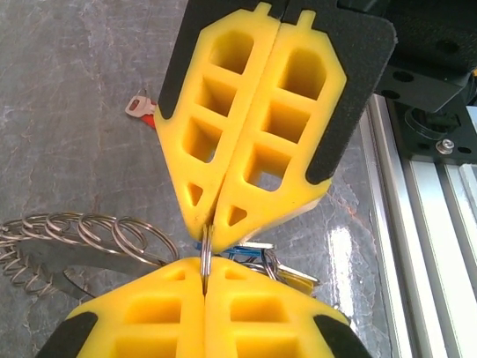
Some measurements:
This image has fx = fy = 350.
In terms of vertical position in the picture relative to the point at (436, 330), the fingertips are further up.
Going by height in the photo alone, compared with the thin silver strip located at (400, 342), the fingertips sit higher.
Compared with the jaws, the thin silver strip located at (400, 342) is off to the right.
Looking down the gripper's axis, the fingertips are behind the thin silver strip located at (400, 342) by 7.8 cm.
